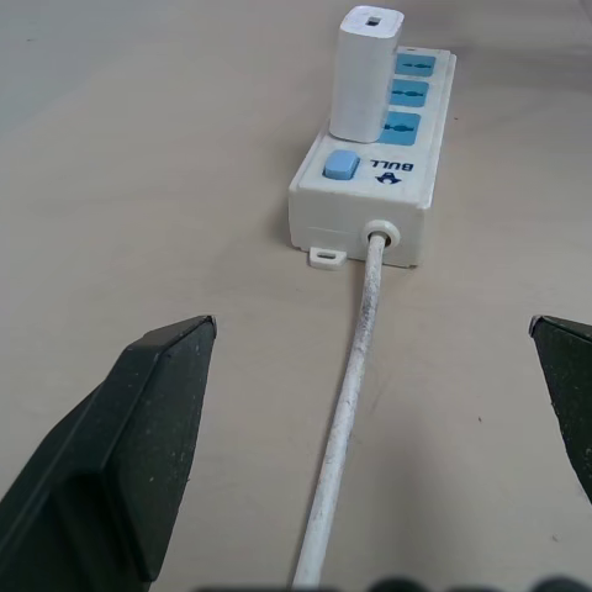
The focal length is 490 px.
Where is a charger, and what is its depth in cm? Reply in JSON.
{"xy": [364, 72], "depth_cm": 19.0}
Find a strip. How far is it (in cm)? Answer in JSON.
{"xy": [364, 202], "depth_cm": 18.4}
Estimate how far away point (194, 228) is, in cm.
21.9
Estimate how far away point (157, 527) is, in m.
0.070
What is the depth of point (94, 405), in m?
0.065
